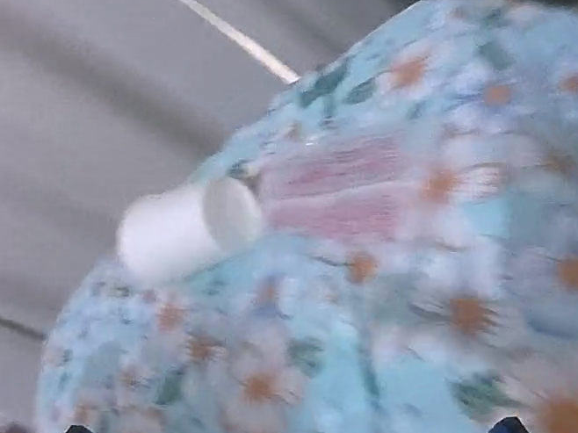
<question>In the real world, how wide is the paper cup?
A) 109 millimetres
B) 58 millimetres</question>
<answer>B</answer>
<question>depth from camera for the paper cup
A) 178 millimetres
B) 352 millimetres
C) 495 millimetres
D) 250 millimetres</question>
<answer>B</answer>
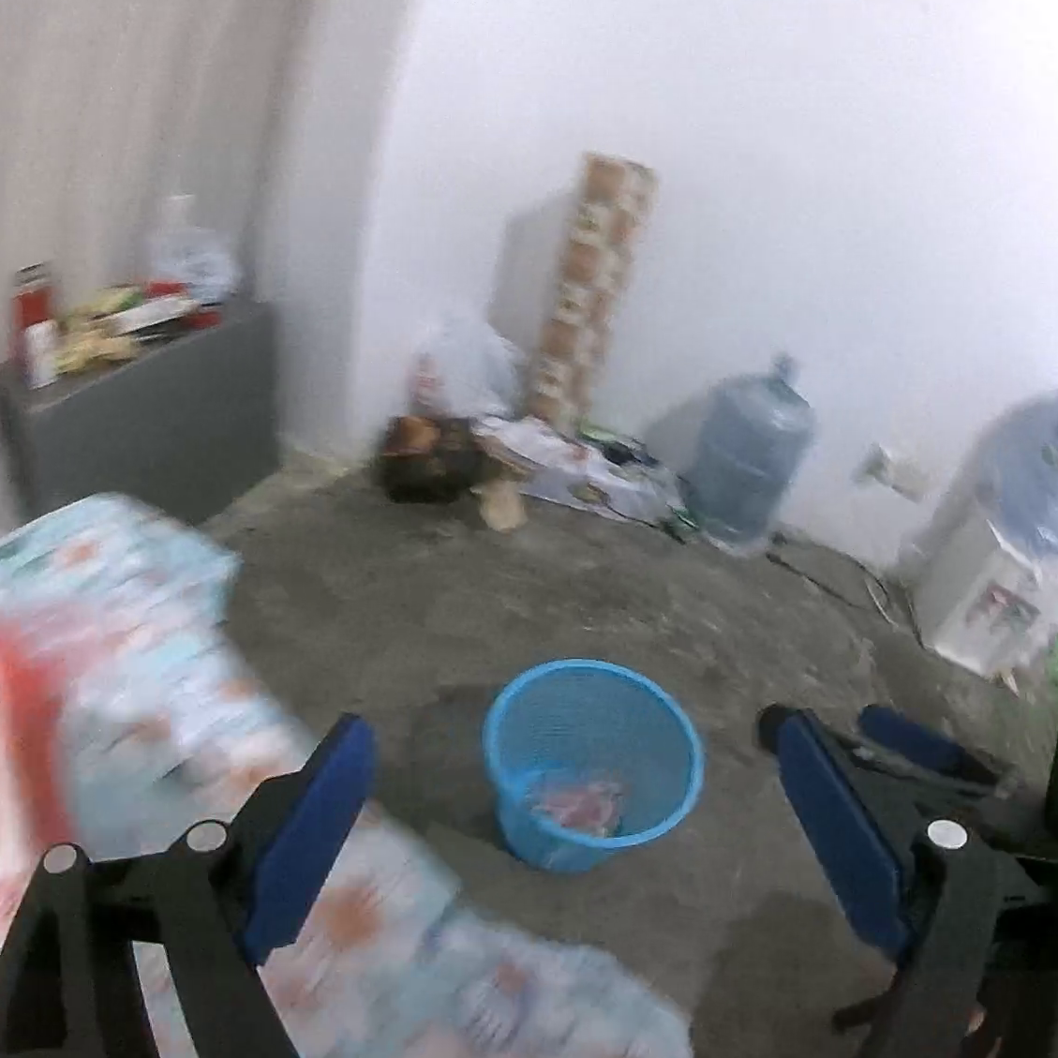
<question>In the real world, how wide is the bottle at (760, 427)?
A) 145 millimetres
B) 244 millimetres</question>
<answer>B</answer>
<question>depth from camera for the bottle at (760, 427)
A) 4992 millimetres
B) 1224 millimetres
C) 2471 millimetres
D) 606 millimetres</question>
<answer>B</answer>
